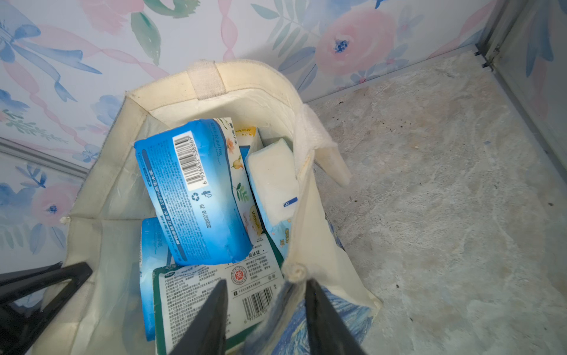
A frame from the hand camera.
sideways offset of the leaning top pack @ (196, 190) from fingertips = Left by 74 millimeters
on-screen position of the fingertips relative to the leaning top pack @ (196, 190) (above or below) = Below
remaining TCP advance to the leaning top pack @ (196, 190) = 105 millimeters
